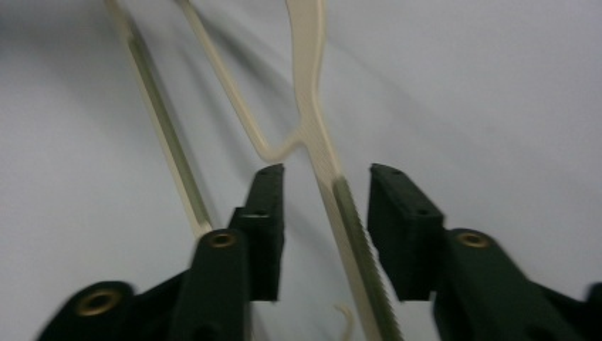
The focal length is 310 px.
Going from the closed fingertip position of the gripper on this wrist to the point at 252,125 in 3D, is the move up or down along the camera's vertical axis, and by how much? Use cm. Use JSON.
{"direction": "up", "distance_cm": 3.4}

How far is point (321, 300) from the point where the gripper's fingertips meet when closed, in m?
0.065

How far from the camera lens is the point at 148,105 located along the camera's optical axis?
0.657 feet

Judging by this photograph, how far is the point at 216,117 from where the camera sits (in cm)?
19.6

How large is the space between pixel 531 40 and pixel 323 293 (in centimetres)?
23.8

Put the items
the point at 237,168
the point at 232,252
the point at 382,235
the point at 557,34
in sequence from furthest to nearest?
the point at 557,34
the point at 237,168
the point at 382,235
the point at 232,252

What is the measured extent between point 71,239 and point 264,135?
0.117 meters

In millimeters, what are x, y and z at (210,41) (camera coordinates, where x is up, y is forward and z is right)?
(95, 227, -66)

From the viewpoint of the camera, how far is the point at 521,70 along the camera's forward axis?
8.44 inches

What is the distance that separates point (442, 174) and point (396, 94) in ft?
0.202

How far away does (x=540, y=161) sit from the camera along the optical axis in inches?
7.14

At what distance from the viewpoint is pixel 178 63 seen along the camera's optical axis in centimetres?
21.7

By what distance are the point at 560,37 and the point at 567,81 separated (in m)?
0.044

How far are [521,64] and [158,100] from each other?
25.2cm

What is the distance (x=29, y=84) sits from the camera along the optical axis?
208mm

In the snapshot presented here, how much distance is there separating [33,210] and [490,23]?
329 mm

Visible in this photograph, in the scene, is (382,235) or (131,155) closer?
(382,235)

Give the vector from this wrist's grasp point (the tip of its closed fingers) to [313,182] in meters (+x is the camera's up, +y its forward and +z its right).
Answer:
(0.000, 0.062, -0.002)

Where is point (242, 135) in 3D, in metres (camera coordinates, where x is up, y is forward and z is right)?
(0.021, 0.190, -0.036)

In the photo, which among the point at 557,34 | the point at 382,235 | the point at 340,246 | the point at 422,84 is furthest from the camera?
the point at 557,34

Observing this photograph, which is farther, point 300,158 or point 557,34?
point 557,34

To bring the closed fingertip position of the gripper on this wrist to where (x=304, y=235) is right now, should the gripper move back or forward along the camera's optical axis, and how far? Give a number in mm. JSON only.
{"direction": "forward", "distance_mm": 48}

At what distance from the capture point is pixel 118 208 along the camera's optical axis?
0.552ft

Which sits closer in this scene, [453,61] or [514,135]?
[514,135]

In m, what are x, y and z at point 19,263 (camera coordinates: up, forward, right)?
(-0.047, 0.154, -0.141)

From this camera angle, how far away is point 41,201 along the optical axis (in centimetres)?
17.0

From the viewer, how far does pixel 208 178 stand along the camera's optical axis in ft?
0.579
